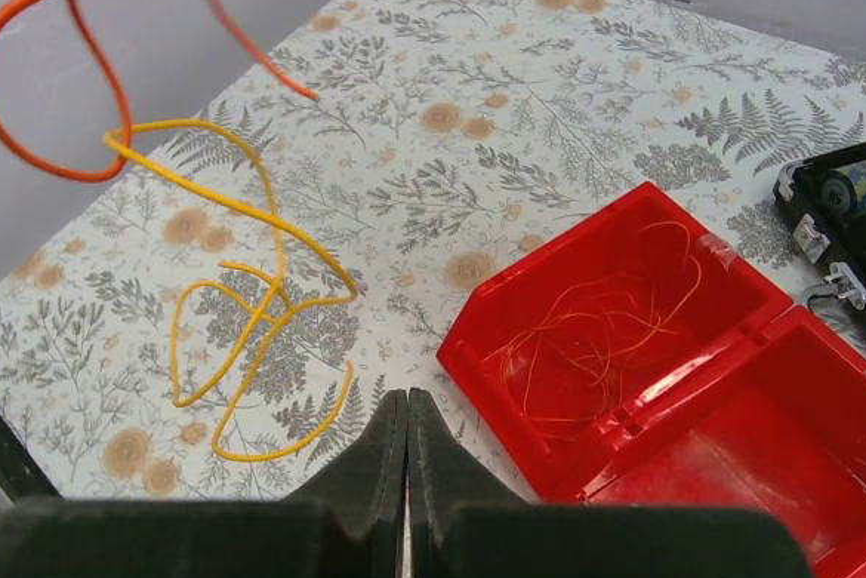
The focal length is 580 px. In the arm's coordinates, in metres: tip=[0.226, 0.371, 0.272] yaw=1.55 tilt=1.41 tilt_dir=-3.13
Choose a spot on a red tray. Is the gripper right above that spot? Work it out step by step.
Red tray: at (746, 406)
Spot straight below the gripper: (489, 565)
Error right in the picture: about 0.174 m
Error up in the picture: about 0.091 m
Picture right, in the arm's axes = (cos(yaw), sin(yaw)) = (cos(1.55), sin(1.55)) = (0.021, 1.000)
Picture up, in the arm's axes = (-sin(yaw), cos(yaw)) = (-1.000, 0.021)
Move = error right * picture right + error up * picture up = 0.174 * (0.021, 1.000) + 0.091 * (-1.000, 0.021) = (-0.087, 0.176) m
Target = tip + move = (0.226, 0.371) + (-0.087, 0.176) = (0.139, 0.547) m
Distance to move = sqrt((-0.087)^2 + 0.176^2) = 0.196 m
Lined up (within 0.02 m)? 0.196 >= 0.02, so no
